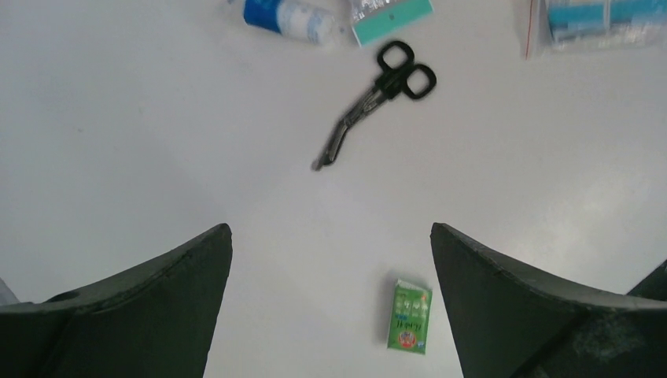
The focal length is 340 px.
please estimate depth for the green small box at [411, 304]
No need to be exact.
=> 297 mm.
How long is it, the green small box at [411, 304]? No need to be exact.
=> 58 mm.
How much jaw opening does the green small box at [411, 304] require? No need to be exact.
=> 30 mm.
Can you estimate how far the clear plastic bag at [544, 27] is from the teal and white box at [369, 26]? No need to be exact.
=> 159 mm.
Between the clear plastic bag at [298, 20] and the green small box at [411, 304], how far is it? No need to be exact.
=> 272 mm.
